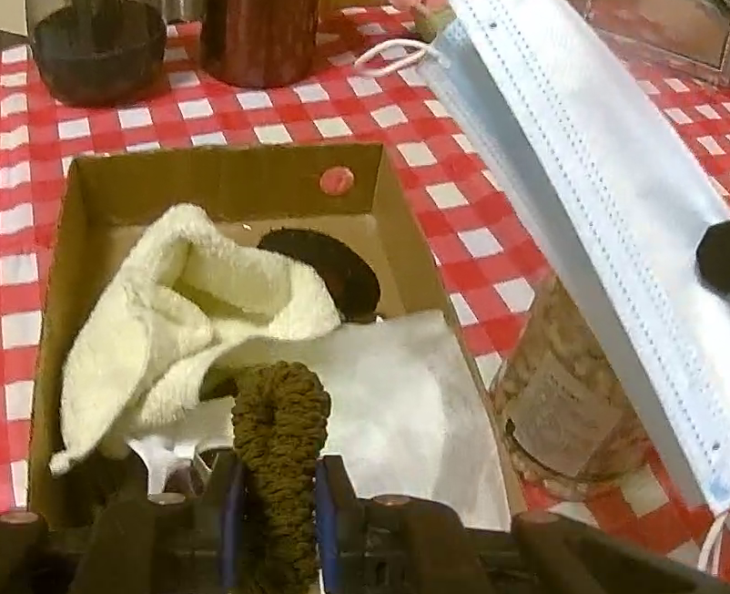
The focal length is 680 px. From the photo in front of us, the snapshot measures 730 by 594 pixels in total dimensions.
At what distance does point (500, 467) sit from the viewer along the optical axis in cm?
29.4

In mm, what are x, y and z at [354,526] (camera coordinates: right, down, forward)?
(-1, 37, 105)

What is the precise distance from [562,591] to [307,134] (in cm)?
52.3

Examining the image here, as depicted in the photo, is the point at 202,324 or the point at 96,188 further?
the point at 96,188

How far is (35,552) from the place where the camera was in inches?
3.14

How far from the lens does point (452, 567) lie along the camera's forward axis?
8.3 centimetres

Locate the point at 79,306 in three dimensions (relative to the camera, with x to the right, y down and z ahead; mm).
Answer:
(-170, 5, 381)

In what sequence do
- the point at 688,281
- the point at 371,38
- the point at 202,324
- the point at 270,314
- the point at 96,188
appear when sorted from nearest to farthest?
the point at 688,281 < the point at 202,324 < the point at 270,314 < the point at 96,188 < the point at 371,38

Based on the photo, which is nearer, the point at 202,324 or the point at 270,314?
the point at 202,324

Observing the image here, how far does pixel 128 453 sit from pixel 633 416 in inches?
9.15

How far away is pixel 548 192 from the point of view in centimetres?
18.3

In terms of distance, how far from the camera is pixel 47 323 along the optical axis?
312 millimetres

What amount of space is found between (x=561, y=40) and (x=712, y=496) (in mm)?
131

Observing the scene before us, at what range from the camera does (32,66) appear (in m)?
0.592

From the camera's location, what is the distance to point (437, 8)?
2.062 ft

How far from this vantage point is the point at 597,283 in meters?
0.176

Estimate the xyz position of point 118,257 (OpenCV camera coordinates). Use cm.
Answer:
(-16.4, -2.7, 43.3)

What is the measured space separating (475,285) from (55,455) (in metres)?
0.299

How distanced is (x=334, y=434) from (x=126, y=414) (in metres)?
0.093

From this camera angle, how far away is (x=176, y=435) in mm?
286

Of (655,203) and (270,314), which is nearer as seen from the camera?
(655,203)

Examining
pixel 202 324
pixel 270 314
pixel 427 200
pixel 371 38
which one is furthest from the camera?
pixel 371 38

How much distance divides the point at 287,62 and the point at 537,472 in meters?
0.426
